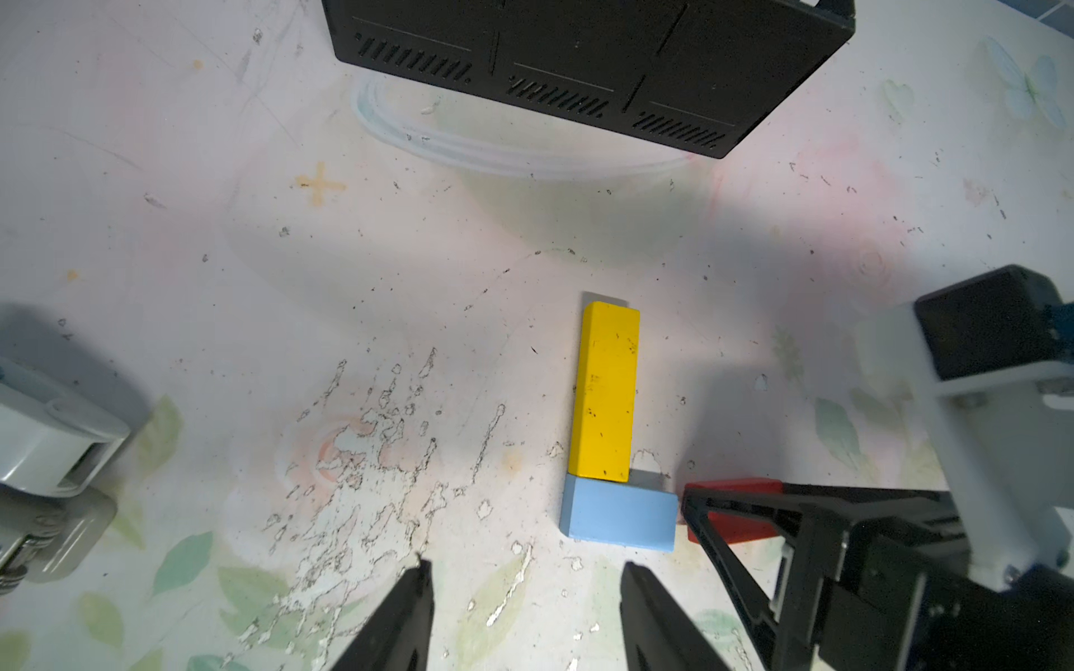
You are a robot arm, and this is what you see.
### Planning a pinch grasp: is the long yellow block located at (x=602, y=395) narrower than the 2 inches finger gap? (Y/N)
Y

